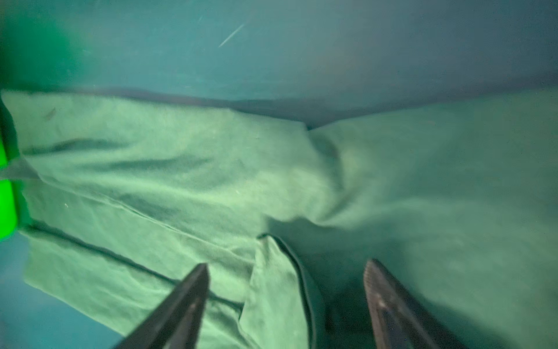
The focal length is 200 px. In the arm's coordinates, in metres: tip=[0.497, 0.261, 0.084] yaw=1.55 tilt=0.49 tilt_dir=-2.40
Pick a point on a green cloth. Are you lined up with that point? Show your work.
Green cloth: pixel (167, 188)
Where the gripper would land: (305, 222)
Error right in the image ≈ -0.133 m
Error up in the image ≈ 0.017 m
Image right, in the arm's axes = (cos(yaw), sin(yaw)) = (cos(1.55), sin(1.55)) = (0.021, 1.000)
Image up, in the arm's axes = (-sin(yaw), cos(yaw)) = (-1.000, 0.021)
Move = error right × image right + error up × image up = -0.133 × (0.021, 1.000) + 0.017 × (-1.000, 0.021) = (-0.020, -0.133) m
Target = tip + move = (0.497, 0.261) + (-0.020, -0.133) = (0.477, 0.128) m
Length of the move = √((-0.020)² + (-0.133)²) = 0.134 m
Lined up (within 0.02 m)? 0.134 ≥ 0.02, so no
